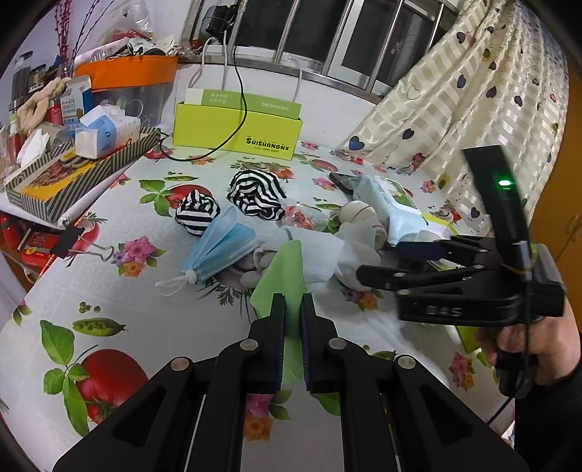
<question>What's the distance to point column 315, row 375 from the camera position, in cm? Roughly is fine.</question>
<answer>7 cm</answer>
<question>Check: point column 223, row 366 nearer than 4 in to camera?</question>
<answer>Yep</answer>
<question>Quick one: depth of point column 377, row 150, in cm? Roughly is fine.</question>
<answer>61 cm</answer>
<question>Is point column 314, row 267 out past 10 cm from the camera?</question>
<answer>Yep</answer>
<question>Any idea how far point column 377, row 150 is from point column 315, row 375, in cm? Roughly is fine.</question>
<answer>69 cm</answer>
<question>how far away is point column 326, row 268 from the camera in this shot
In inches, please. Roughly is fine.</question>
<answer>7 in</answer>
